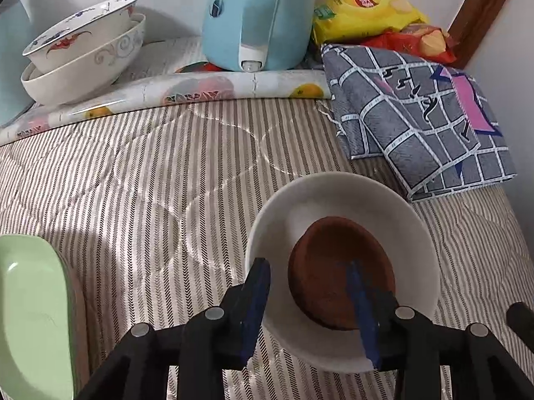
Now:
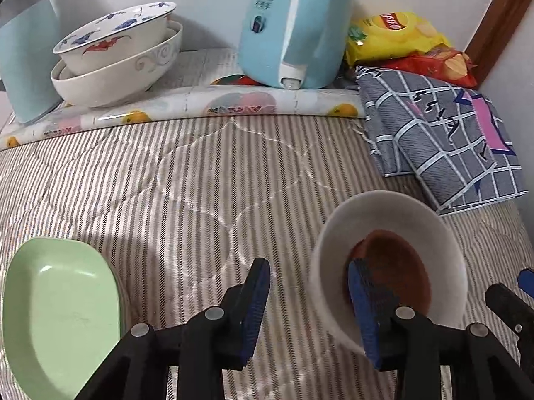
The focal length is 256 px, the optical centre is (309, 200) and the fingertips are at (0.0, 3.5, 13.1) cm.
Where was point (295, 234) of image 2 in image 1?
[246, 223]
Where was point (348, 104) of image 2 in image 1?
[312, 84]
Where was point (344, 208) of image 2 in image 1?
[291, 191]
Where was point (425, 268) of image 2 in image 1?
[388, 257]
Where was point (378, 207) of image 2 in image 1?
[332, 190]
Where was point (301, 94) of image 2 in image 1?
[260, 75]
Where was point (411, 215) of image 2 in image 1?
[371, 198]
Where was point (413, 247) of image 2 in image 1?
[372, 234]
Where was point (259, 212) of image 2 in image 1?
[210, 201]
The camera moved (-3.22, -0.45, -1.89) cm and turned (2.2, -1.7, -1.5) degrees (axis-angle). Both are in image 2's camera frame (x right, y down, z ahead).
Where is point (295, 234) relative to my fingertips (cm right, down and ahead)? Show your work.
In image 1: (246, 223)
Lens distortion: small
With the camera's turn undone = (246, 223) rotated by (-2.2, 1.7, 1.5) degrees = (253, 231)
Disparity in x = 253 - 295 = -42 px
Pixels from centre = 253 - 309 = -56 px
Depth = (focal length * move right - pixels from centre * move ahead) / disparity = (256 * (-3.22) - (-56) * (-1.89)) / (-42) = (-824.32 - 105.84) / (-42) = -930.16 / (-42) = 22.1 cm
Right of the camera = (x - centre x) * depth / focal length = (295 - 309) * 22.1 / 256 = -1.2 cm
Down from the camera = (y - centre y) * depth / focal length = (234 - 200) * 22.1 / 256 = 2.9 cm
From the fingertips = (right, down, depth) - fingertips = (-1.2, 2.9, 22.1) - (0.0, 3.5, 13.1) = (-1.2, -0.6, 9.0) cm
Is that point where the fingertips would close? no
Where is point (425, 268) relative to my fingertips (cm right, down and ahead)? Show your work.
In image 1: (388, 257)
Lens distortion: too large to triangulate
Depth by eye: about 18.8 cm
Right of the camera: about 9.5 cm
Down from the camera: about 5.5 cm
From the fingertips = (right, down, depth) - fingertips = (9.5, 5.5, 18.8) - (0.0, 3.5, 13.1) = (9.5, 2.0, 5.7) cm
Is that point where the fingertips would close? no
